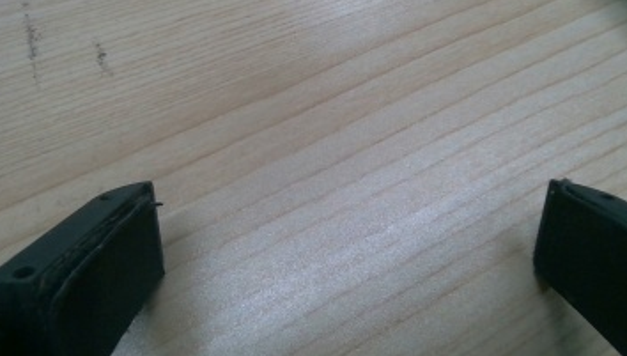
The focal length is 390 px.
pixel (325, 195) camera depth: 10.6 cm
pixel (112, 231) depth (from camera): 6.7 cm
distance camera to pixel (222, 80): 12.3 cm
